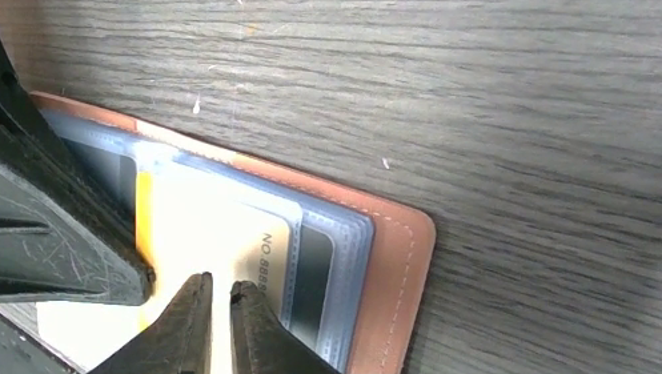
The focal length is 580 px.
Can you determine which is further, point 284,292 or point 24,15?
point 24,15

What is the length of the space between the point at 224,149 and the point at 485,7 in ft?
0.250

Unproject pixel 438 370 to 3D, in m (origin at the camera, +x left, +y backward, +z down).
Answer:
(-0.024, -0.136, 0.042)

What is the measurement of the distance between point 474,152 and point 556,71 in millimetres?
20

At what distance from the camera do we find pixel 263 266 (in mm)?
146

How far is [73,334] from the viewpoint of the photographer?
9.10 inches

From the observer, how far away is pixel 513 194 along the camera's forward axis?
0.391 feet

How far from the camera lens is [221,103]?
0.157m

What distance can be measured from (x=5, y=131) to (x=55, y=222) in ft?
0.105

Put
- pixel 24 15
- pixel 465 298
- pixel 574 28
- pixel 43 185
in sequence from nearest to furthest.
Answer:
pixel 574 28
pixel 465 298
pixel 43 185
pixel 24 15

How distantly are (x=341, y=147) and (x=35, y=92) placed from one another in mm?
137

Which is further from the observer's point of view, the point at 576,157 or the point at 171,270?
the point at 171,270

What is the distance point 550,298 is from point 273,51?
83 millimetres

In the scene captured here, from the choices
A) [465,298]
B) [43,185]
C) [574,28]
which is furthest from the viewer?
[43,185]

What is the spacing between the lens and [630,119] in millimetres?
106

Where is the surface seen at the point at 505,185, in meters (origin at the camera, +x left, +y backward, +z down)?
(-0.033, -0.120, 0.000)

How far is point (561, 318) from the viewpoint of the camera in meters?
0.119

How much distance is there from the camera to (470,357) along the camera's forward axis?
0.131 metres

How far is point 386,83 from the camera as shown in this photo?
129mm

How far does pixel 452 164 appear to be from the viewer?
0.409 feet

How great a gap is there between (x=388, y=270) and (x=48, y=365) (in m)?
0.201

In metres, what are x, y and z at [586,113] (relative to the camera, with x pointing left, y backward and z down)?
(-0.044, -0.110, -0.012)
